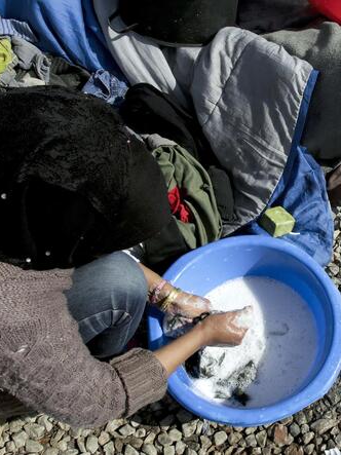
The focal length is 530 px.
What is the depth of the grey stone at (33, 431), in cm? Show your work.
Edge pixels: (24, 429), (46, 429)
True span ≈ 7.8 cm
Span in pixels = 46 - 24 = 22 px
Depth = focal length * true span / span in pixels = 530 * 7.8 / 22 = 187.9 cm
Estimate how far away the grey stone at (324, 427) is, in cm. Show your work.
Edge pixels: (314, 432), (336, 419)
True span ≈ 9.6 cm
Span in pixels = sqrt((336 - 314)^2 + (432 - 419)^2) = 26 px
Depth = focal length * true span / span in pixels = 530 * 9.6 / 26 = 195.7 cm
